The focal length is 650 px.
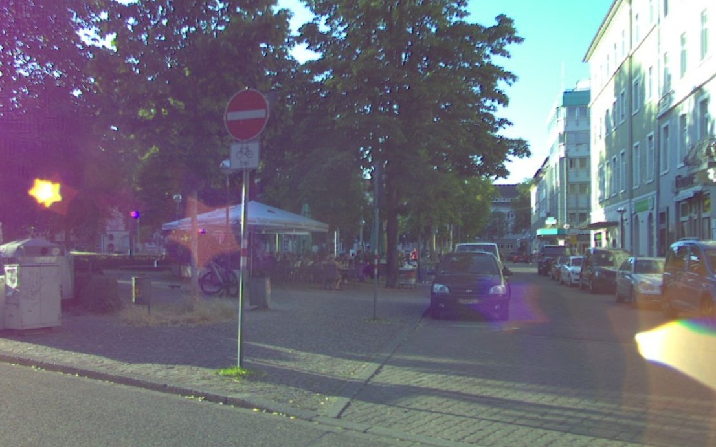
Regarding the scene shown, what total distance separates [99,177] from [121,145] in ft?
3.94

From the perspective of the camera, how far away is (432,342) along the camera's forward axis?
1064cm

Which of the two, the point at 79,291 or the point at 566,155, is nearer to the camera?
the point at 79,291

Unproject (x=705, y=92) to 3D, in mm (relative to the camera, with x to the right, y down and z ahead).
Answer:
(14024, -5160, 28800)

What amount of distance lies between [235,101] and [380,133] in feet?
42.5

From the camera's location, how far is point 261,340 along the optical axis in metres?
9.75

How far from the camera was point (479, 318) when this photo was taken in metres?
14.8

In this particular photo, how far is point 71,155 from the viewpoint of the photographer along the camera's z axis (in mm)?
17782

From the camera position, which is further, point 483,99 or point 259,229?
point 259,229

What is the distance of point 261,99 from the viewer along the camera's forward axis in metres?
7.30

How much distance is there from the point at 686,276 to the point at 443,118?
31.9 feet

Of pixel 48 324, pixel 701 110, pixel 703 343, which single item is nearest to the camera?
pixel 48 324

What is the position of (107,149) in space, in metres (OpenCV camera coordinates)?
(-7.17, -2.09, 17.73)

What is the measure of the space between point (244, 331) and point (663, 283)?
10548 mm

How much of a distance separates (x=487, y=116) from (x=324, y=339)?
48.9 feet

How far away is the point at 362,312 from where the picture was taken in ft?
48.3

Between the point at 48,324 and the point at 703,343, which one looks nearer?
the point at 48,324

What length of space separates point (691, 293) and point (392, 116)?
488 inches

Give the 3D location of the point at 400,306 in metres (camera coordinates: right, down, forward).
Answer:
(1.01, 2.03, 16.38)

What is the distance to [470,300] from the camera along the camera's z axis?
13936 mm

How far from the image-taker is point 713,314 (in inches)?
525

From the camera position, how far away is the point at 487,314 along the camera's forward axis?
45.9 ft

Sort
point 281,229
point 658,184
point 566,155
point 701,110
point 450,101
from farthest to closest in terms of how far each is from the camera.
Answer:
point 566,155 → point 658,184 → point 701,110 → point 281,229 → point 450,101
